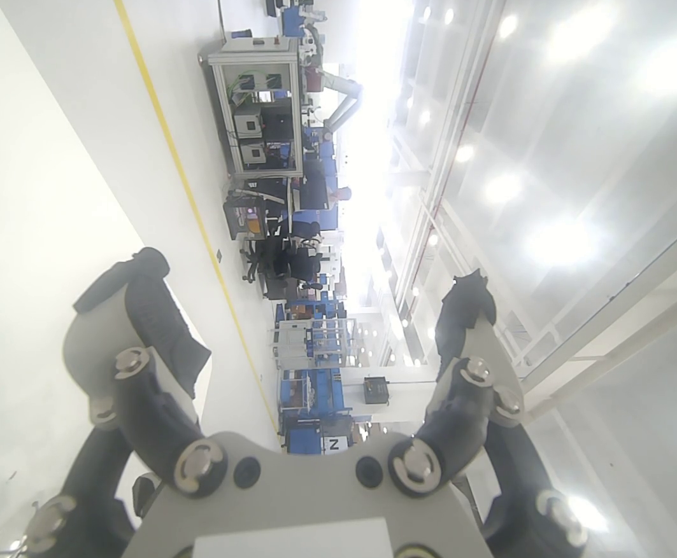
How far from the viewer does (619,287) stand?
12.228 ft

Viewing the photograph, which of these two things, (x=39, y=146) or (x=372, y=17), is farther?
(x=372, y=17)

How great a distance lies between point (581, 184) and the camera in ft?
12.76

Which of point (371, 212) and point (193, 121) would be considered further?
point (371, 212)

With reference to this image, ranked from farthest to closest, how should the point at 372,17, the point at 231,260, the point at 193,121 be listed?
the point at 372,17, the point at 231,260, the point at 193,121

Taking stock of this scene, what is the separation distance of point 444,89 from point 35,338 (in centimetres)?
678.4

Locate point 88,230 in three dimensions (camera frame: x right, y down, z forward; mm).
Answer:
(-374, -73, 390)

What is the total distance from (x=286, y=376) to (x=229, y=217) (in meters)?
4.21

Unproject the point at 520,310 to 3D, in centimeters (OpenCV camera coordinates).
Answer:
(302.1, 52.3, 510.4)

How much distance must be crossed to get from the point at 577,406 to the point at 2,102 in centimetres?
609.7

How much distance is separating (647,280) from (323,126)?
4062 mm

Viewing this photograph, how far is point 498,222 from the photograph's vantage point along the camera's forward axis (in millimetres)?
5174

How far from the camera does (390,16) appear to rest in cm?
528.3

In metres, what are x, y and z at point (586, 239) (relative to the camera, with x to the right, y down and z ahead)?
(3.181, -0.525, 3.969)

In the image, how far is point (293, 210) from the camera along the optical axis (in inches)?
153.68

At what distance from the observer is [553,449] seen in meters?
4.82

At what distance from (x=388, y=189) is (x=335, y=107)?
10.609 feet

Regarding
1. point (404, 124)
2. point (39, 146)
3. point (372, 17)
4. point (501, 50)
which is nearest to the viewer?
point (39, 146)

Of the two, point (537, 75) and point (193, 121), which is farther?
point (537, 75)

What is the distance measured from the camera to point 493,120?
491.4 centimetres

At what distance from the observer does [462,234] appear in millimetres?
5913

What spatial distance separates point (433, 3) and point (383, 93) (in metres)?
1.59

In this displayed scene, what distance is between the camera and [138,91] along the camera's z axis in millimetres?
1572
